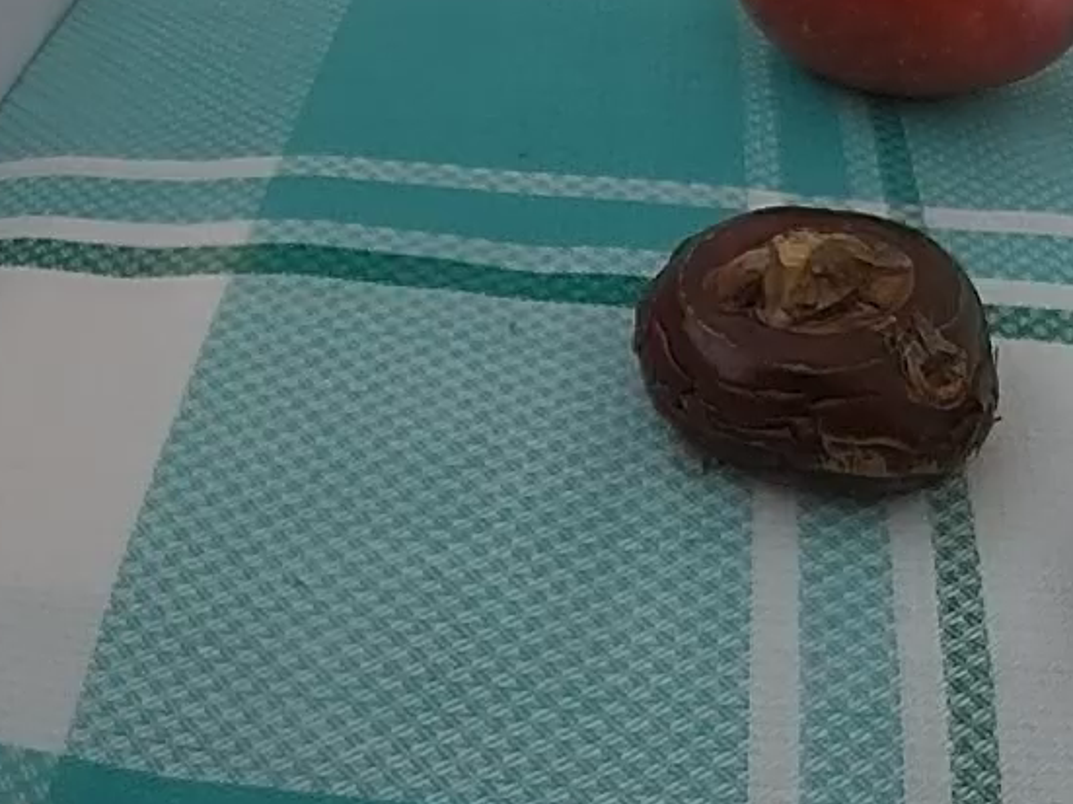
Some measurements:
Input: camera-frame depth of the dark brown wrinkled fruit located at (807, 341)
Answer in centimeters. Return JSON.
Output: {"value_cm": 13.4}
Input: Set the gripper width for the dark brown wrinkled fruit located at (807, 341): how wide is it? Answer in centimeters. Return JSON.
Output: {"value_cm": 4.3}
